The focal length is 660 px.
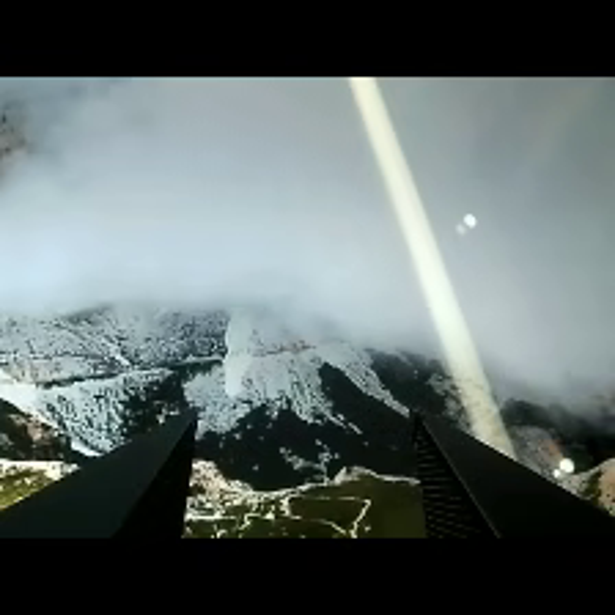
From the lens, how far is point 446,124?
0.76 metres

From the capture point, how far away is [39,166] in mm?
542

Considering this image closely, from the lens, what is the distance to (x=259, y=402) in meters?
0.52

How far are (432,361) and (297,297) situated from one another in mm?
138

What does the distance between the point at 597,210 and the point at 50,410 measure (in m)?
0.66

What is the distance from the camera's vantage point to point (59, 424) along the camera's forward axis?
459 mm

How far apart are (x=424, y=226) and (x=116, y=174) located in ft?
1.01

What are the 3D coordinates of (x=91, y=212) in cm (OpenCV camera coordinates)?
(-16.0, -8.7, 54.2)

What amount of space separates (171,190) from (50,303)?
0.500 feet

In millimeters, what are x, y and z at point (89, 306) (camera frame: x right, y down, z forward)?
(-151, -9, 506)

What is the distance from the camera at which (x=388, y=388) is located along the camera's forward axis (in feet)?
1.88

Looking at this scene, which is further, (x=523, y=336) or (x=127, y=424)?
(x=523, y=336)

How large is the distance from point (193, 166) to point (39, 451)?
289 millimetres

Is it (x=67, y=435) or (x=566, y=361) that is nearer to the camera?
(x=67, y=435)

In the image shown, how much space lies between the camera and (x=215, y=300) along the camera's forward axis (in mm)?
549

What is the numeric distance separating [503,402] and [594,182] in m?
0.36

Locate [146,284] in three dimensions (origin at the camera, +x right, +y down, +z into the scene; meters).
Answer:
(-0.113, -0.027, 0.532)

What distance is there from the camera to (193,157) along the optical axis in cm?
60.5

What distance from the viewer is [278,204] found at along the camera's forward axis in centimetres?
61.8

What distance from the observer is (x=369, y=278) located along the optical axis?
619 millimetres
